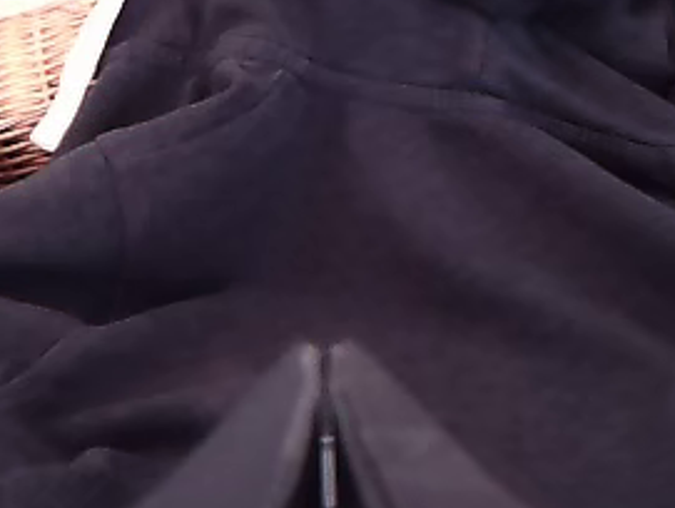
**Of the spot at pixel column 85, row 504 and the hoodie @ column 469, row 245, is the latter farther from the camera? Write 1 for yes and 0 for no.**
1

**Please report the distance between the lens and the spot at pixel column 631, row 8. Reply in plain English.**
That's 58.1 cm.

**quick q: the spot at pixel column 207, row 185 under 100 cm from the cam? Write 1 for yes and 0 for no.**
1

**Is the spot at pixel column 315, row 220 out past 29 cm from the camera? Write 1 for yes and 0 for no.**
1

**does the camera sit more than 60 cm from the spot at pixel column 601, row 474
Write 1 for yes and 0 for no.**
0

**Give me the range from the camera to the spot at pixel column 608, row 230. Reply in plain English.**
That's 48.7 cm.

